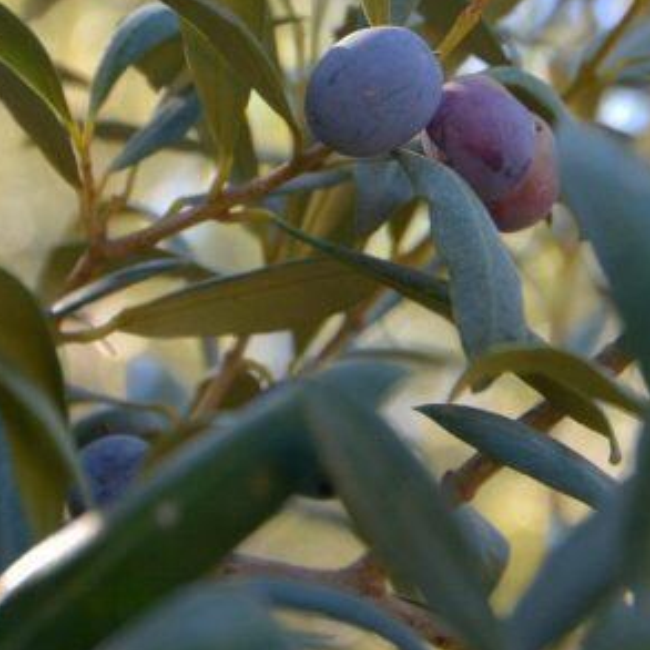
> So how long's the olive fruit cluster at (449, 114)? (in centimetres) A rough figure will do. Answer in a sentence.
Based on the photo, the length of the olive fruit cluster at (449, 114) is estimated at 3 cm.
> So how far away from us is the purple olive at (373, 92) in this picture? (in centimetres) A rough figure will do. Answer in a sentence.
The distance between the lens and the purple olive at (373, 92) is 38 cm.
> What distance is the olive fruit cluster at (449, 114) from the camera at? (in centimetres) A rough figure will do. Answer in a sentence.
The depth of the olive fruit cluster at (449, 114) is 40 cm.
